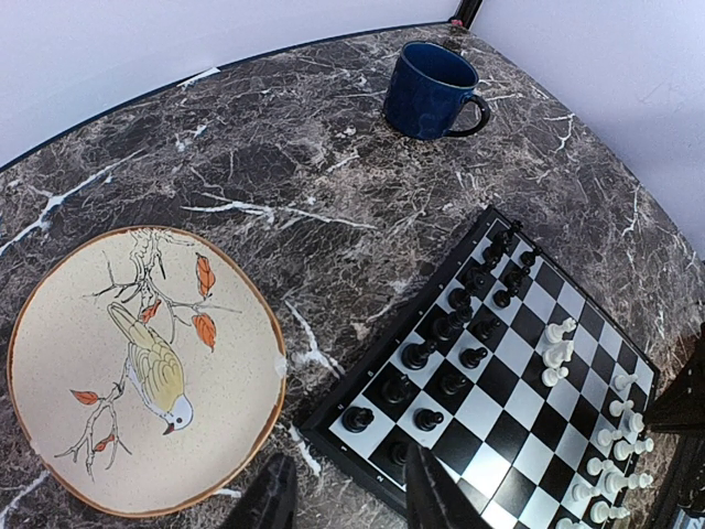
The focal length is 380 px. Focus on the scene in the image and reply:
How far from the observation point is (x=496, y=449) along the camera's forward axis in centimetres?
24.3

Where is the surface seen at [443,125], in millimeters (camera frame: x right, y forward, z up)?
(111, 390, 156)

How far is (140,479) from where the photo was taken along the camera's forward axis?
0.188m

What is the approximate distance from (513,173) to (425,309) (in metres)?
0.247

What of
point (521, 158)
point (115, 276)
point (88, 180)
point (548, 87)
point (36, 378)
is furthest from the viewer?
point (548, 87)

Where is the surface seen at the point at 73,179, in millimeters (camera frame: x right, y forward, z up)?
(-257, 291, 83)

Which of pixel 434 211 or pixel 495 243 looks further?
pixel 434 211

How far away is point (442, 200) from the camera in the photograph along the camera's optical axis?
371mm

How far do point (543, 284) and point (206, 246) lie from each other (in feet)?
0.982

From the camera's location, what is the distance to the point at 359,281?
0.306m

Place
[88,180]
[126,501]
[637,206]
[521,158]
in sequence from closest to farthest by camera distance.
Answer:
[126,501]
[88,180]
[521,158]
[637,206]

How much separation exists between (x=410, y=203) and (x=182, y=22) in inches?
13.02

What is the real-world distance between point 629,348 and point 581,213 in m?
0.190

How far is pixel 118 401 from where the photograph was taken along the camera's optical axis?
21.1cm

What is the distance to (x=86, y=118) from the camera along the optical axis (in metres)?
0.348

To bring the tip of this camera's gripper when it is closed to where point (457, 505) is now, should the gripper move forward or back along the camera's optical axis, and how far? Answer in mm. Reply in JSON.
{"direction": "back", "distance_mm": 29}

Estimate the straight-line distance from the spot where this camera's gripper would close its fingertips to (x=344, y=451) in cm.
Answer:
14.8

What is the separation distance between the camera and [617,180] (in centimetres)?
49.6

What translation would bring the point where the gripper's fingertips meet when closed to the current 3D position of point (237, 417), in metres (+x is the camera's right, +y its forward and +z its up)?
(-0.070, 0.130, -0.042)

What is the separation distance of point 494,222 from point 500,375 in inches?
5.98

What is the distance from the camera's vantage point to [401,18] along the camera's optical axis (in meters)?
0.589

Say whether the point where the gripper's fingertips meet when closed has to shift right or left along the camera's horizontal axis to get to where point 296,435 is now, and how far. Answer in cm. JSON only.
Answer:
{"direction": "left", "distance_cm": 3.4}

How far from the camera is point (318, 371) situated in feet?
0.865

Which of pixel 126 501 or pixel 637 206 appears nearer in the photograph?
pixel 126 501

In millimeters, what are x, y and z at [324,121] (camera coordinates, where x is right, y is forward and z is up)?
(-20, 391, 157)

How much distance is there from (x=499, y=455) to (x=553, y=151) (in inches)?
16.99

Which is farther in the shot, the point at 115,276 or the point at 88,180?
the point at 88,180
